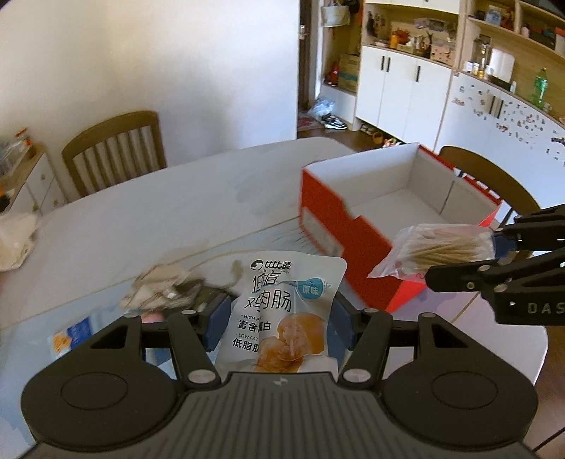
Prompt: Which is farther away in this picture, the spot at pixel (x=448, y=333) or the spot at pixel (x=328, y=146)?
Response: The spot at pixel (x=328, y=146)

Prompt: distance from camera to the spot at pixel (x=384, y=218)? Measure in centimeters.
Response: ~43.9cm

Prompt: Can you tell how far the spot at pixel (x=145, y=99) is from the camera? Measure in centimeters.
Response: ~91.4cm

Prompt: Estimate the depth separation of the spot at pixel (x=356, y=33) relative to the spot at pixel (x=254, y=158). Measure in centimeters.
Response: ~149.3cm

